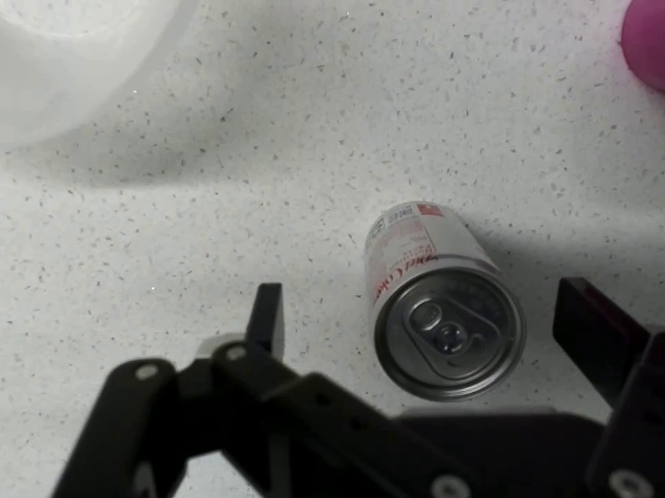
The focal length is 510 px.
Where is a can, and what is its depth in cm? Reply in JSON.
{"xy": [447, 324], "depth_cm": 17.4}
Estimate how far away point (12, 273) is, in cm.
29.6
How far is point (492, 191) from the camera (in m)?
0.270
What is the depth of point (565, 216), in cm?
27.2
